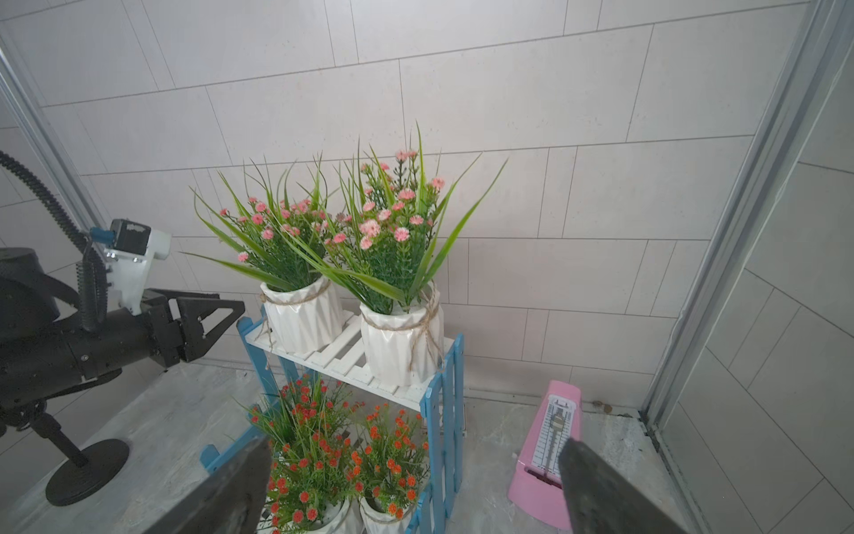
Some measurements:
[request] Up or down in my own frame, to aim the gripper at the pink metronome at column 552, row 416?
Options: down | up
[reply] down
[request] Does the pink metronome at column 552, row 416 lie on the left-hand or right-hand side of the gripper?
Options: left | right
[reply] right
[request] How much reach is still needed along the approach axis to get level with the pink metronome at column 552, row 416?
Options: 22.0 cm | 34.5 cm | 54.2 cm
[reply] 22.0 cm
